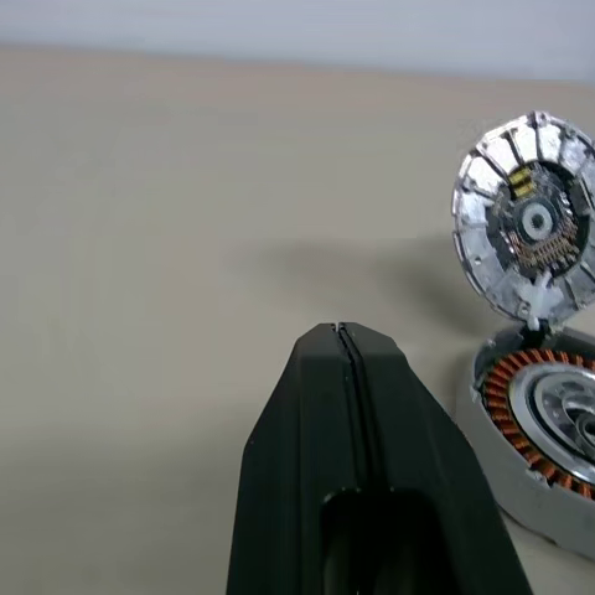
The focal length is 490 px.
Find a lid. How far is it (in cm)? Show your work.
Location: (541, 217)
Opposite edges: (497, 128), (577, 308)
Span in pixels = sqrt((577 - 497)^2 + (308 - 128)^2) = 197 px
Actual span: about 8.6 cm
Distance = focal length * actual span / span in pixels = 490 * 8.6 / 197 = 21.4 cm
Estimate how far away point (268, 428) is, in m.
0.070
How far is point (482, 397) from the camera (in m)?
0.180
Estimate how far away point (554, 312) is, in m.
0.210
